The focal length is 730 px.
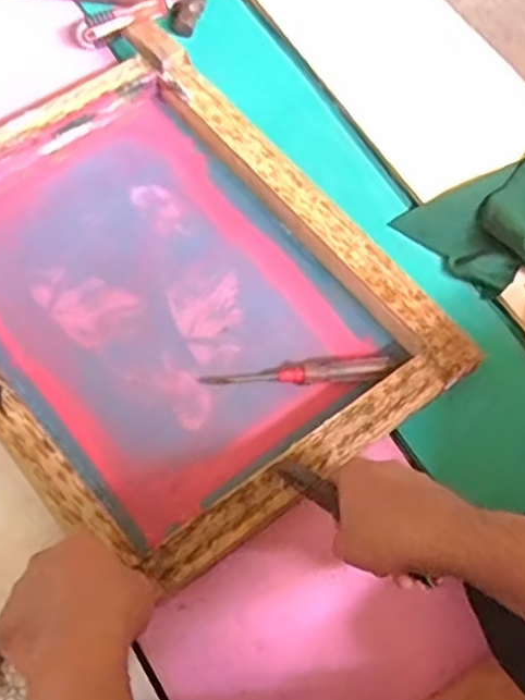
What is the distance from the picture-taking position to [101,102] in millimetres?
746

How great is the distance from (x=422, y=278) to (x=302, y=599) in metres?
0.327

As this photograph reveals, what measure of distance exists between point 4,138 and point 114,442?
1.053ft

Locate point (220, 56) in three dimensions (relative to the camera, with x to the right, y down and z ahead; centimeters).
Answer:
(-4.6, -31.7, 81.8)

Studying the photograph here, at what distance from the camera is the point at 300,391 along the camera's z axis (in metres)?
0.647

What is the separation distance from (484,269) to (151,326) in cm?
31.6

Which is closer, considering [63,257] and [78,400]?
[78,400]

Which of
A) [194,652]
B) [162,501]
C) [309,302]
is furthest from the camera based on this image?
[309,302]

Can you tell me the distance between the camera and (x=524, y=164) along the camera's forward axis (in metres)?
0.772

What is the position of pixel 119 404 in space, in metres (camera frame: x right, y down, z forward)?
(-0.126, 0.048, 0.639)

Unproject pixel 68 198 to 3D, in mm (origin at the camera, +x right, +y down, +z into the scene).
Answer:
(-198, -153, 753)

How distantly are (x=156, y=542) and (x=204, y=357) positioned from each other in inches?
6.75

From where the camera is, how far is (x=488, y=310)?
697mm

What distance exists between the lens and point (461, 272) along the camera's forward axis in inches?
28.10

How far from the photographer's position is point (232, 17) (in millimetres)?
832

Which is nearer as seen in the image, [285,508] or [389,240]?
[285,508]

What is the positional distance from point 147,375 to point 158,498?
0.111 meters

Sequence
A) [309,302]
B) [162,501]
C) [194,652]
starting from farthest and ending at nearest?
[309,302] > [162,501] > [194,652]

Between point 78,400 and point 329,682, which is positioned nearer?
point 329,682

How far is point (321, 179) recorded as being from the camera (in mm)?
771

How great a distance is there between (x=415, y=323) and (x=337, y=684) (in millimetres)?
308

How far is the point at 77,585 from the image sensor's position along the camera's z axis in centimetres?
43.9

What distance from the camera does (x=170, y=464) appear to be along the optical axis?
2.051 ft
